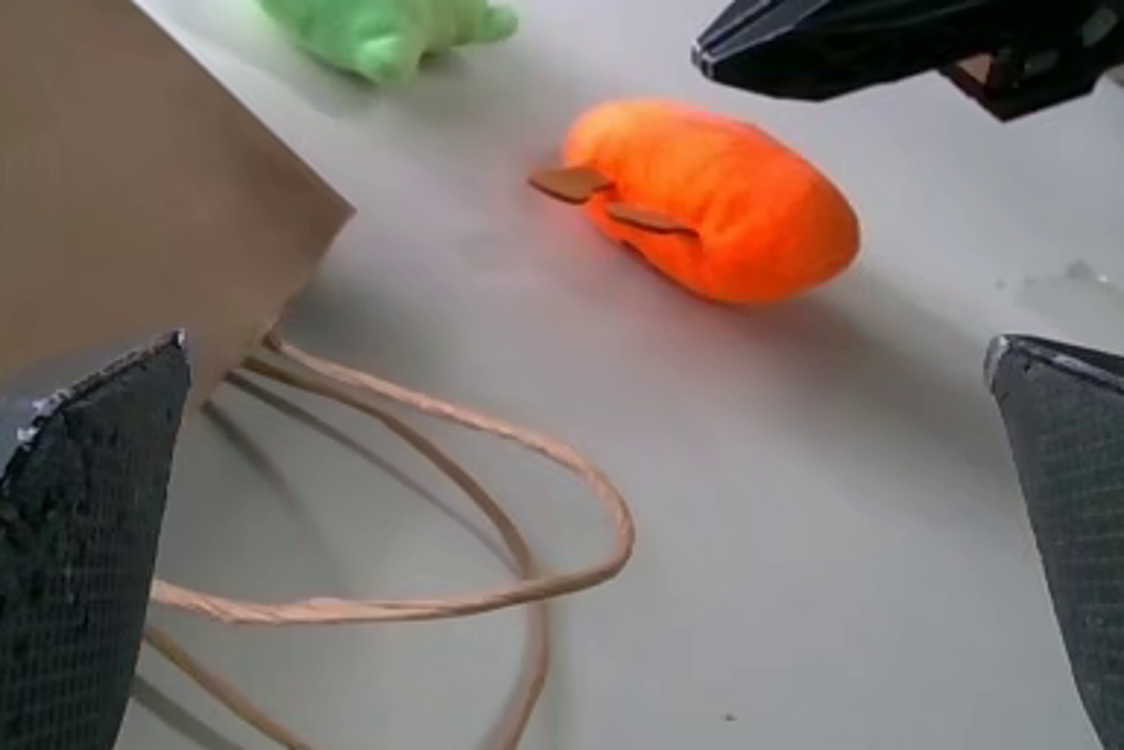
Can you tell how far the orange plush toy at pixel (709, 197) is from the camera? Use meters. 0.335m
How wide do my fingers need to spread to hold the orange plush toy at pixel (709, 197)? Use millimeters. 52mm
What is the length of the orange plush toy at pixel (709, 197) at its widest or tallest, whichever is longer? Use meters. 0.094m
